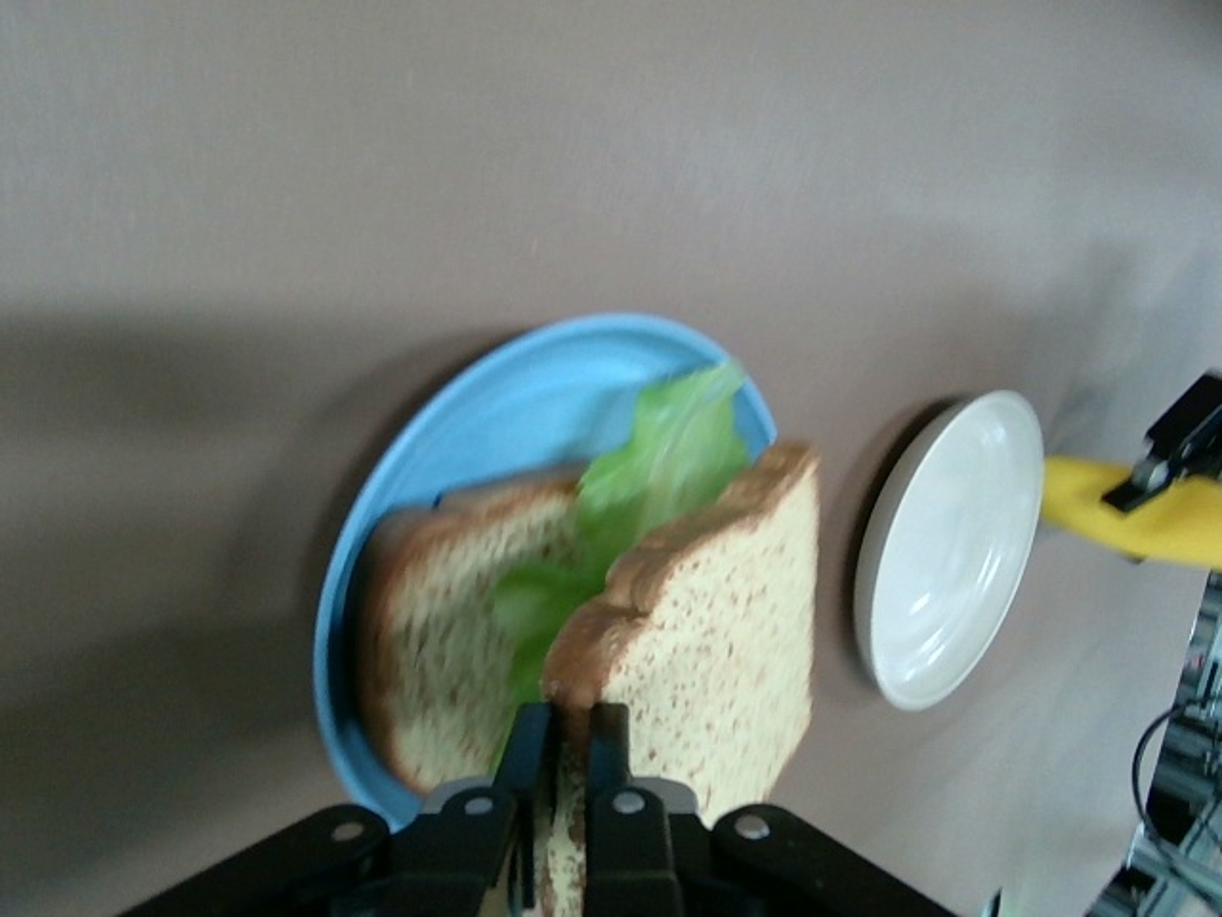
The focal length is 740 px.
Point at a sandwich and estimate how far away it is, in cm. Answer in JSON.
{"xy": [608, 583], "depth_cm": 17.9}
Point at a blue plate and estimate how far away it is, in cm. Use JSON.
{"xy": [548, 400], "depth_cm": 25.8}
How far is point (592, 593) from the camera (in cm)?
21.6
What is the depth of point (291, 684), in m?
0.23
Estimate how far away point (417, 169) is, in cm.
21.6
